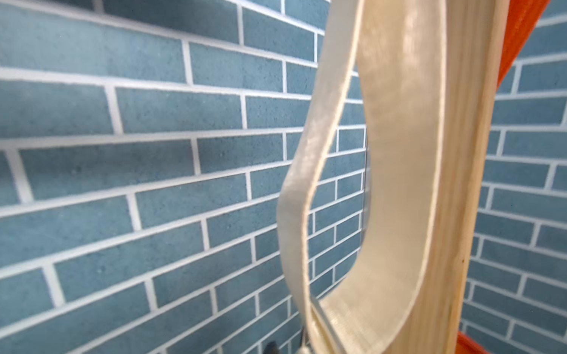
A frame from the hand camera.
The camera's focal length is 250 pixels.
1. Say which is more distant from the camera: the spot at pixel (515, 263) or the spot at pixel (259, 1).
In this photo, of the spot at pixel (515, 263) and the spot at pixel (259, 1), the more distant one is the spot at pixel (515, 263).
2. Let me know the depth of the spot at pixel (228, 156). Give it in cm.
From the lens, the spot at pixel (228, 156) is about 30.2cm away.
3. Distance between the spot at pixel (228, 156) and the spot at pixel (515, 263) please
Give it in cm.
The vector from the spot at pixel (228, 156) to the spot at pixel (515, 263) has a length of 46.9cm.
4. How far is the spot at pixel (131, 274) to the spot at pixel (32, 262)? Give it in cm.
The Euclidean distance from the spot at pixel (131, 274) to the spot at pixel (32, 262) measures 6.9cm.
5. How far is the spot at pixel (131, 274) from where the picture was taken? Give it in cm.
The depth of the spot at pixel (131, 274) is 24.8cm.
6. Give me the range from the camera to the spot at pixel (449, 212). Give it in cm.
The distance from the camera to the spot at pixel (449, 212) is 12.4cm.
7. Estimate how far from the lens the spot at pixel (103, 288) is. Give it in cm.
The spot at pixel (103, 288) has a depth from the camera of 23.4cm.
